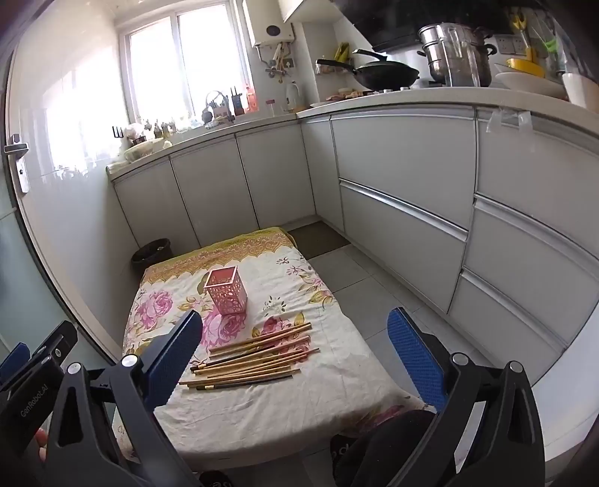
1. For the spot at pixel <456, 301> and the spot at pixel <327, 374>, how much farther from the camera is the first?
Roughly 22.4 centimetres.
